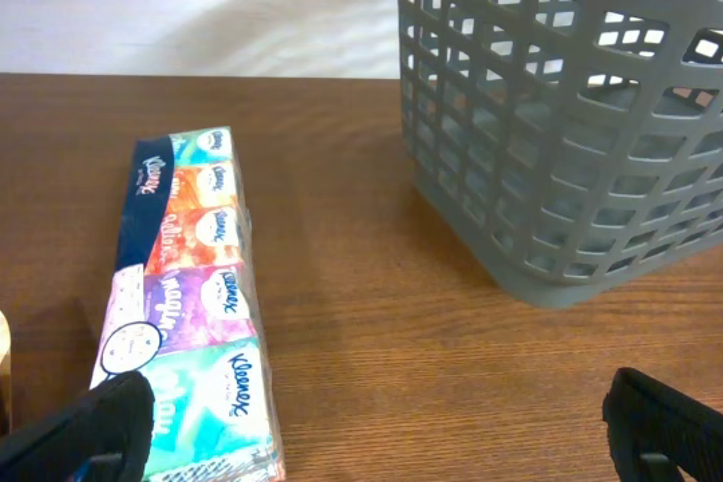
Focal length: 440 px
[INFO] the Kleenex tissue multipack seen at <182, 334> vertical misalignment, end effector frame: down by 6 centimetres
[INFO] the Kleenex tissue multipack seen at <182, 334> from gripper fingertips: 15 centimetres
